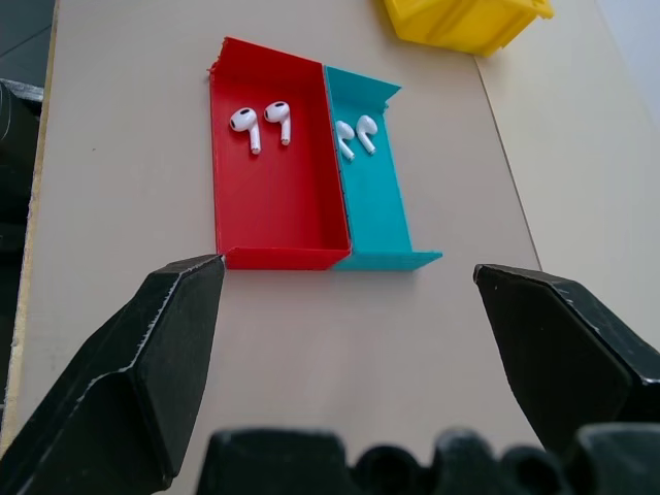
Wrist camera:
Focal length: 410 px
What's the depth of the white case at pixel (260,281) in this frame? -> I don't see a white case.
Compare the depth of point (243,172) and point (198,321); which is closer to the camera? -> Point (198,321) is in front.
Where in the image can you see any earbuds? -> (244,120)
